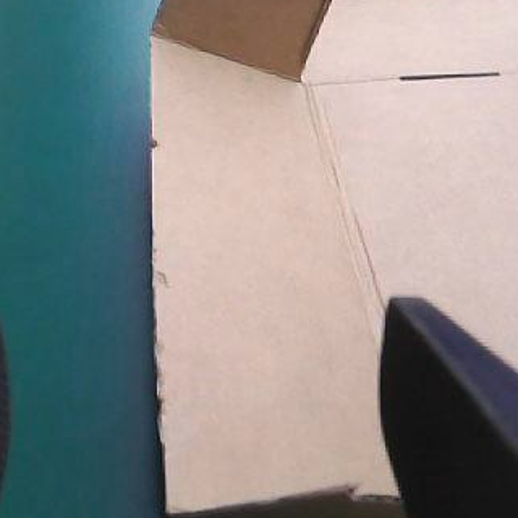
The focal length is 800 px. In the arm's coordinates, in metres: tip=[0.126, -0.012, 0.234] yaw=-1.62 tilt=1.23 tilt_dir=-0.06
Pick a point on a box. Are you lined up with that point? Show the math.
Box: pixel (407, 138)
Where the gripper would land if lowered straight down: below the picture
Offset right in the picture: about 0.123 m
Offset up in the picture: about 0.264 m
Picture right, in the arm's axes = (cos(yaw), sin(yaw)) = (cos(-1.62), sin(-1.62)) = (-0.049, -0.999)
Picture up, in the arm's axes = (-sin(yaw), cos(yaw)) = (0.999, -0.049)
Move = offset right * picture right + offset up * picture up = 0.123 * (-0.049, -0.999) + 0.264 * (0.999, -0.049) = (0.258, -0.136) m
New position = tip + move = (0.126, -0.012) + (0.258, -0.136) = (0.384, -0.148) m
Distance to move = sqrt(0.258^2 + (-0.136)^2) = 0.292 m
Lined up (within 0.02 m)? 0.292 >= 0.02, so no
